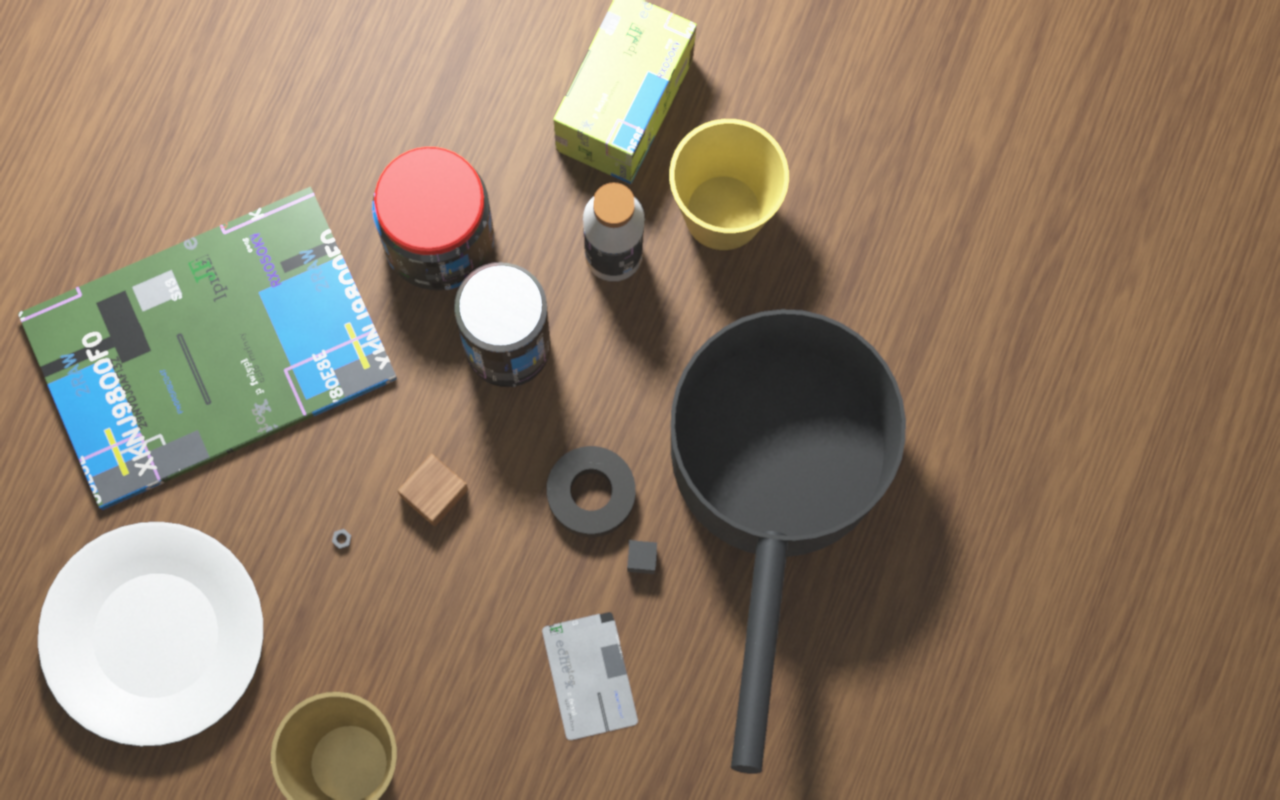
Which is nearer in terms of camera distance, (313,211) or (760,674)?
(760,674)

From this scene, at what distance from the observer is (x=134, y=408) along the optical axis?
1.74m

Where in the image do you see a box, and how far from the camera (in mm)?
[624,87], 1737 mm

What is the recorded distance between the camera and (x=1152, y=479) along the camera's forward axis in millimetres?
1750

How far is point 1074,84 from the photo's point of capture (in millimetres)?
1819

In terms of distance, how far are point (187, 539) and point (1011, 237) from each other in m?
0.67

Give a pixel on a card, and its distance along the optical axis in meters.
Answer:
[589, 675], 1.711 meters

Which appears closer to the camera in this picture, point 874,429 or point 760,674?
point 760,674

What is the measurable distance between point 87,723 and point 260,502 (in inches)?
8.08

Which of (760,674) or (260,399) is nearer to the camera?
(760,674)

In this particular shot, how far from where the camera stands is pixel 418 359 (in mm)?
1763

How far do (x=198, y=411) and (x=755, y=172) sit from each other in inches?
18.14

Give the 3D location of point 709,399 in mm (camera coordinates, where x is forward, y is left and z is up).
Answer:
(1755, -53, 0)

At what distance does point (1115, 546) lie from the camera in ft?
5.70

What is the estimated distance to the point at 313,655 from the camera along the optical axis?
1713 millimetres

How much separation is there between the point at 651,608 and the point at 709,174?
34.0cm

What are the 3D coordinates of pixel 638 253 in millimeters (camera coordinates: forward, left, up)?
(1740, 1, 111)

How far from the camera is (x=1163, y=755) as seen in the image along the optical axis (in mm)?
1705

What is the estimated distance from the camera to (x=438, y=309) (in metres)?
1.77
